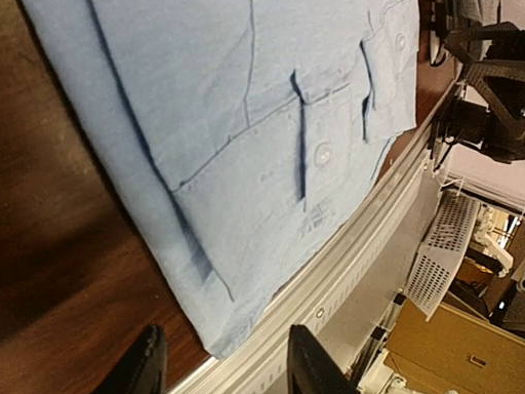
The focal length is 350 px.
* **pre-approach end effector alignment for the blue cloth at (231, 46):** 0 centimetres right and 8 centimetres up
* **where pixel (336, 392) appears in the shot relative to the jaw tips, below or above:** below
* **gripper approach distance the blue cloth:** 5 centimetres
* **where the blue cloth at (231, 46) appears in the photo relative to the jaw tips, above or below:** above
